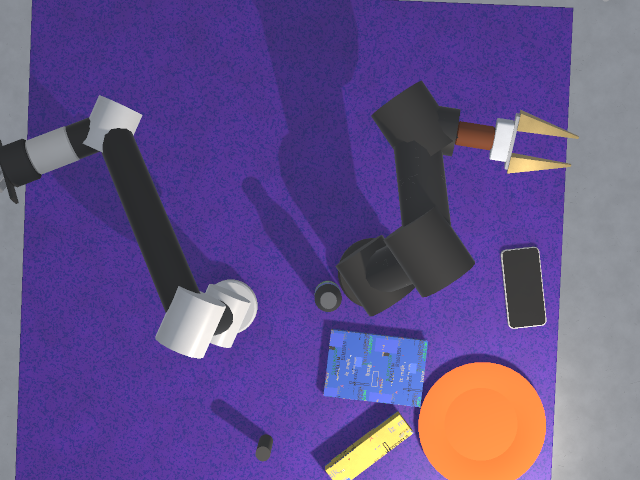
Q1. Please compute the straight-line distance between the book @ (375,368) and the box @ (369,448).
A1. approx. 0.16 meters

Q2. distance camera the plate @ (482,423)
A2. approx. 1.57 meters

Q3. Work out how far the box @ (369,448) is from the camera's viewpoint.
A3. approx. 1.54 meters

Q4. Would you say the phone @ (523,287) lies more than 2 meters from where the camera is? Answer yes or no.
A4. no

